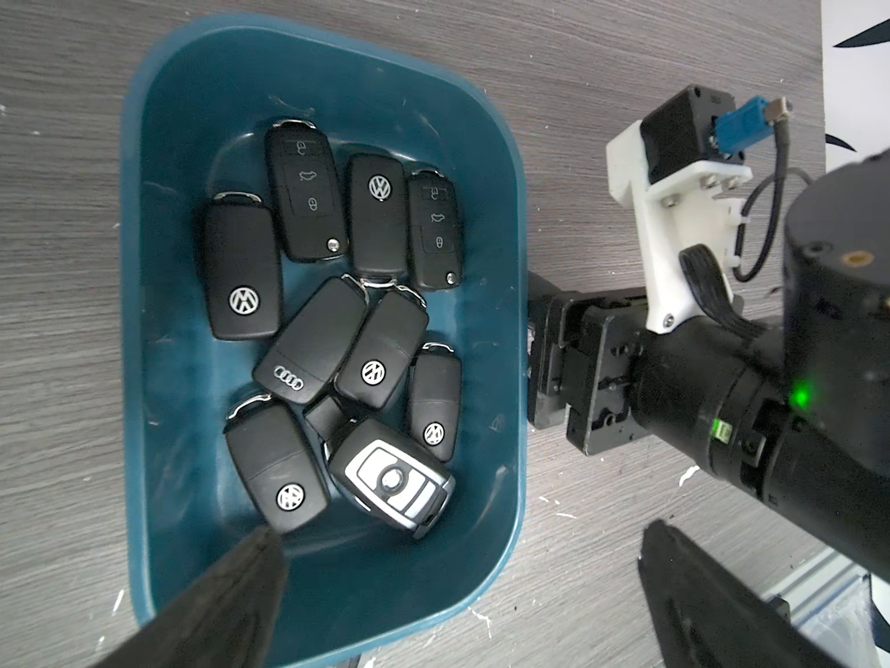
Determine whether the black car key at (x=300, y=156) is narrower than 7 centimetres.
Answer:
Yes.
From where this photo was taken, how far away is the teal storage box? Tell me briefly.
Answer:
About 16.3 centimetres.
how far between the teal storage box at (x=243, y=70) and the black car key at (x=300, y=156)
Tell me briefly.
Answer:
roughly 3.9 centimetres
